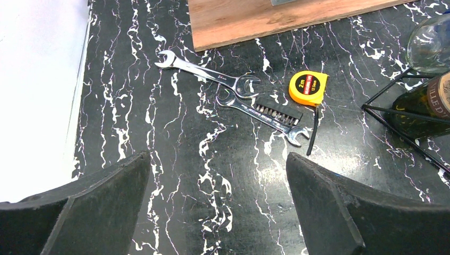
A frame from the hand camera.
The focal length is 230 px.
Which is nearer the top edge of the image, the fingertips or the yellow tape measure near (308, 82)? the yellow tape measure near (308, 82)
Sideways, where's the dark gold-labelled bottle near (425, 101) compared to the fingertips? right: 25.6cm
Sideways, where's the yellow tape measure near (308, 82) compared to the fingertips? right: 14.7cm
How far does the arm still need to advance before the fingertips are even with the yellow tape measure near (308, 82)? 22.1cm
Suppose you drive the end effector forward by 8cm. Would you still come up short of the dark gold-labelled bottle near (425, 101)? yes
